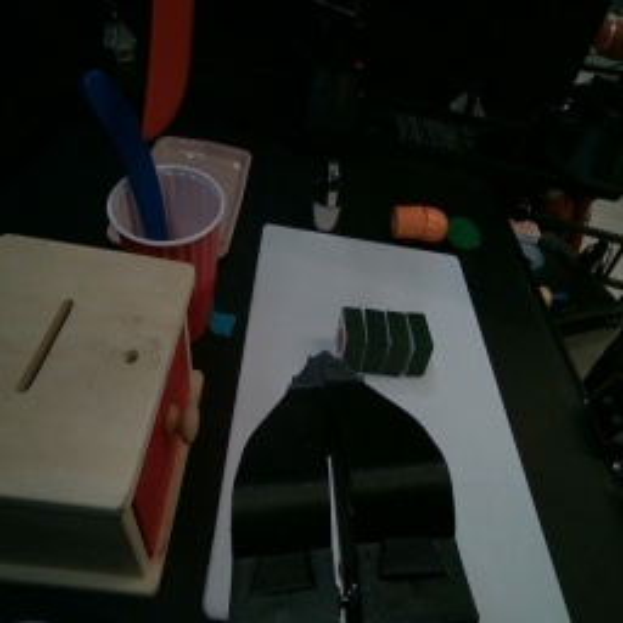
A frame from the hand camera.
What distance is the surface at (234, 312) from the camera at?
Roughly 0.41 m

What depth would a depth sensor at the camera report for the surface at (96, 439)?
Roughly 0.20 m

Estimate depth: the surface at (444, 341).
Roughly 0.43 m

